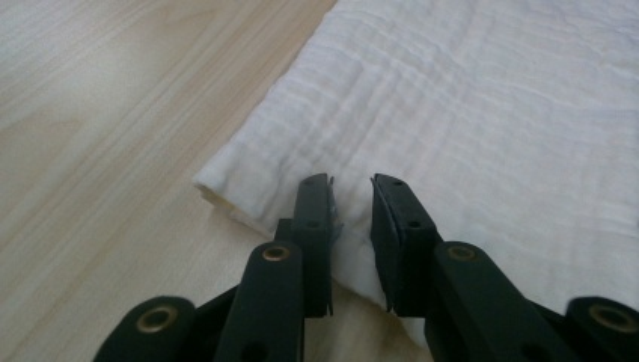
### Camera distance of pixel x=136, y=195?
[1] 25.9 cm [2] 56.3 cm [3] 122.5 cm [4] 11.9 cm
4

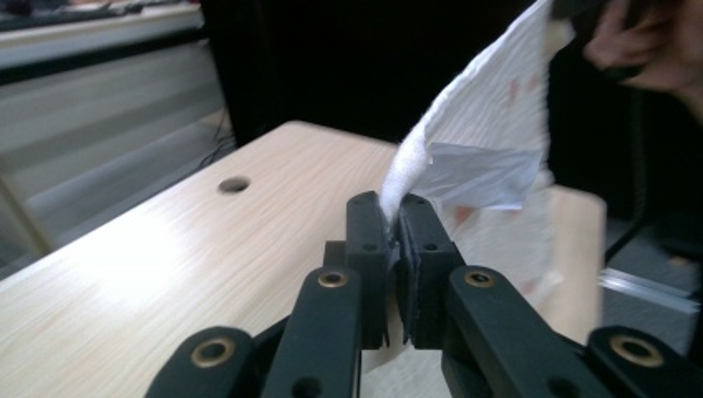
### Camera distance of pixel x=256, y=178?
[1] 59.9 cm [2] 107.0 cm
1

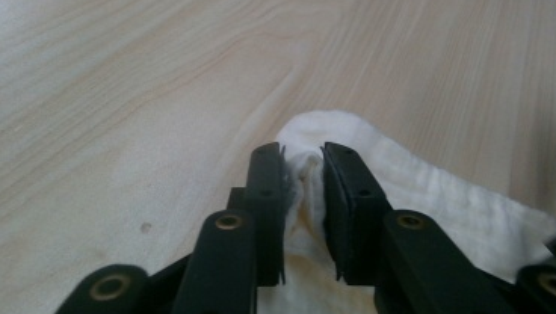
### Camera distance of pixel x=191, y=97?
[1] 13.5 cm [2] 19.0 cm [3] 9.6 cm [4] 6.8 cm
1

